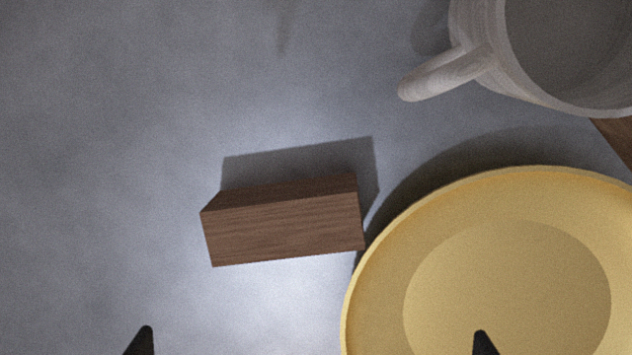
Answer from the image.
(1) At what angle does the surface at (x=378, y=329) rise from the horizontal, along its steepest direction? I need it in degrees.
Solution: Approx. 23°
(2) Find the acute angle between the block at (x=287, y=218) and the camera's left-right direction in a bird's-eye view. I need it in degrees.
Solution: Approx. 9°
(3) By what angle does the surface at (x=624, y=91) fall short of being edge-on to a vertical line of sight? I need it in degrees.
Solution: Approx. 0°
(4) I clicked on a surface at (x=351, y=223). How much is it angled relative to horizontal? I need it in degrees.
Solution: Approx. 0°
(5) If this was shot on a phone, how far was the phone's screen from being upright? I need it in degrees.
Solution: Approx. 74°
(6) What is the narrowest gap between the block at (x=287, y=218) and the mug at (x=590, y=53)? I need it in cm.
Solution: Approx. 4.9 centimeters
